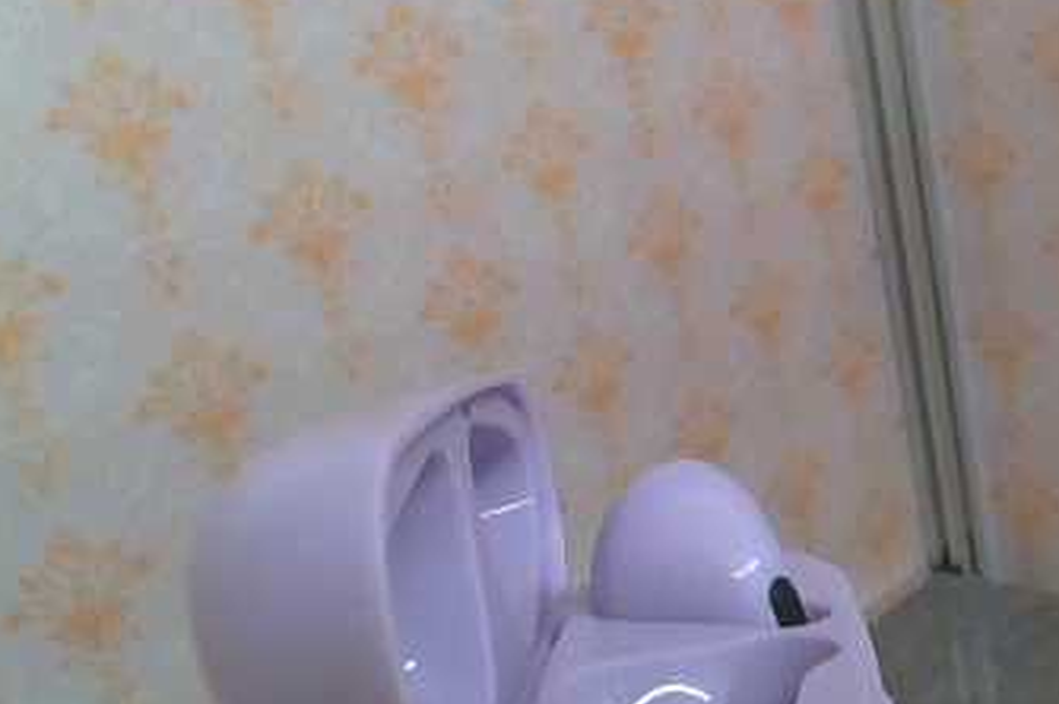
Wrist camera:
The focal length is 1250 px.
Prompt: If you counted objects on each side of the photo's vertical midline, which side's count, right or left, would include the earbud at x=689, y=550?
Response: right

Prompt: If we cropped this photo down to only its left half, would the earbud at x=689, y=550 still be in it?
Response: no

